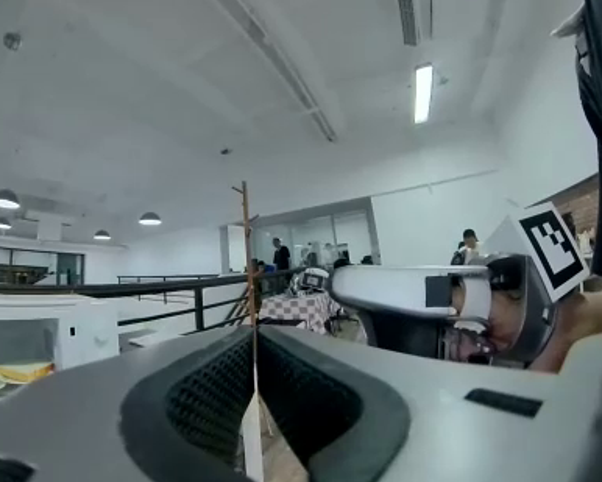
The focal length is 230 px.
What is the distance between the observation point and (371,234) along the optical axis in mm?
5666

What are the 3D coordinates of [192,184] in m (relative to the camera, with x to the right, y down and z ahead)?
(-2.582, -1.339, 5.163)

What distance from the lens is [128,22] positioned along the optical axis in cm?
140.2

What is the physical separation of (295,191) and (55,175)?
5480 millimetres

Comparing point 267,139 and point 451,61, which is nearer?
point 451,61

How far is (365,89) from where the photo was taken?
321.9 cm

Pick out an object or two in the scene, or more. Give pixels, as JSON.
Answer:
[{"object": "black railing", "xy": [144, 281]}, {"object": "microwave", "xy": [5, 322]}]

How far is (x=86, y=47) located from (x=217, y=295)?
164.11 inches

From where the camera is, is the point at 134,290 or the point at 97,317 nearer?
the point at 97,317

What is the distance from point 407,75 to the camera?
2899mm

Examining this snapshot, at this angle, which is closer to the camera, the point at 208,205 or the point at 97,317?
the point at 97,317

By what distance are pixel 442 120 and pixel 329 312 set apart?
12.908 feet

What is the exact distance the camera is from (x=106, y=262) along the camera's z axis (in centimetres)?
555.8

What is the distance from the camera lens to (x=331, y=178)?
449.5cm

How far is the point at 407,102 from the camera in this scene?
3561mm

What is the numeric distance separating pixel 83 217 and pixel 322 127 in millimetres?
6552

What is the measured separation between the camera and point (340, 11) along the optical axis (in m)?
1.85

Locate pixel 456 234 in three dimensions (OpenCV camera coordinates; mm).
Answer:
(2638, -57, 3822)
